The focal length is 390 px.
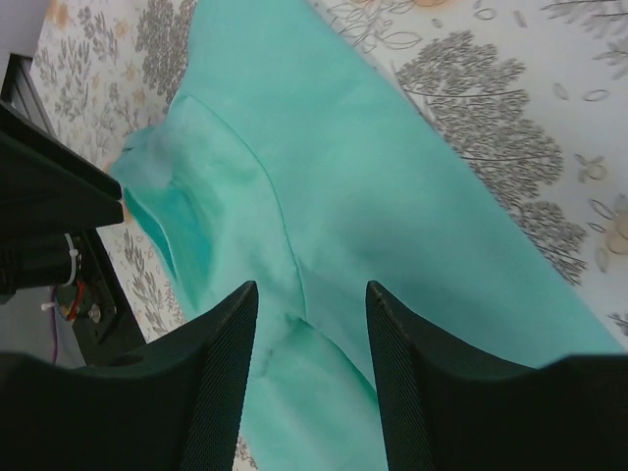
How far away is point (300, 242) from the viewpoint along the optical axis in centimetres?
20.9

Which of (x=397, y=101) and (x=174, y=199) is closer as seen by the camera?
(x=397, y=101)

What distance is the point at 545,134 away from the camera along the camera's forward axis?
158mm

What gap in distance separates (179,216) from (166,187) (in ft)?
0.083

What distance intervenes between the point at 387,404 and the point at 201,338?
0.173ft

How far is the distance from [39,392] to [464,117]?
0.604ft

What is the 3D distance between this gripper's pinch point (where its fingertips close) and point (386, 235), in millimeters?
59

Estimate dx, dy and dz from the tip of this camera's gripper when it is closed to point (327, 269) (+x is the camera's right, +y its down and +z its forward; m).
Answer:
(0.008, -0.004, 0.054)

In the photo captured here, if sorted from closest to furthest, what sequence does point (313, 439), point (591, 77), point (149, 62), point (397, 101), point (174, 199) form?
1. point (591, 77)
2. point (397, 101)
3. point (313, 439)
4. point (174, 199)
5. point (149, 62)

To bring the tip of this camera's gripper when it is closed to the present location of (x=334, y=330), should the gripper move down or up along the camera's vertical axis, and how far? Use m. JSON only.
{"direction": "down", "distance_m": 0.029}

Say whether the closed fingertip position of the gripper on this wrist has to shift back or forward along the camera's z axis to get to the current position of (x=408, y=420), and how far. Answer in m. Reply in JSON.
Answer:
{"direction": "back", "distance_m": 0.069}

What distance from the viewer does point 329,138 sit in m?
0.209

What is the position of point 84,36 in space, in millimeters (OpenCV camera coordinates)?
(-241, -214, 401)

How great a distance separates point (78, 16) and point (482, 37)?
1.408 ft

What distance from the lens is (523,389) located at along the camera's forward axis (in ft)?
0.137

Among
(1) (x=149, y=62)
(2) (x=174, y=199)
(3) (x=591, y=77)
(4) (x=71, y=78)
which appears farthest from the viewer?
(4) (x=71, y=78)

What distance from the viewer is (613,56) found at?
14.4 cm

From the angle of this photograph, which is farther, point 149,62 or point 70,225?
point 149,62

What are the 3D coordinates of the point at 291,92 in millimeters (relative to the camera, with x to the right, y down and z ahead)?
(-13, -86, 224)

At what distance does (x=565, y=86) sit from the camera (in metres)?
0.153

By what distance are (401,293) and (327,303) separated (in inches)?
1.63

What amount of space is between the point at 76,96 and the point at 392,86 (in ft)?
1.257

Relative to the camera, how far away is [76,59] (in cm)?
41.6

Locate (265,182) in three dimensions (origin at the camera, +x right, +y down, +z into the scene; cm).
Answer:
(-2.9, -3.4, 23.0)

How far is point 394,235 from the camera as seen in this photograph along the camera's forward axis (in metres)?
0.189

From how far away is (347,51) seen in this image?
208 millimetres

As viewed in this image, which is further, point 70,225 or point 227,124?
point 227,124
